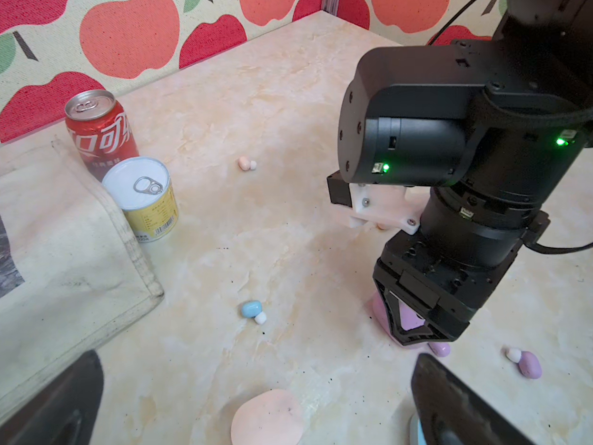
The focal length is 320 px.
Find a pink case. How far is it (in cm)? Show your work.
Position in the image: (265, 425)
Endpoints: (232, 444), (301, 410)
Apparent size = √((301 - 232)² + (444 - 410)²) = 77 px
Actual size ≈ 5.8 cm
Depth = focal length × actual size / apparent size = 320 × 5.8 / 77 = 24.1 cm
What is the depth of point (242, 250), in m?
0.376
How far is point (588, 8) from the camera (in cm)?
12.5
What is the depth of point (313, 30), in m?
0.748
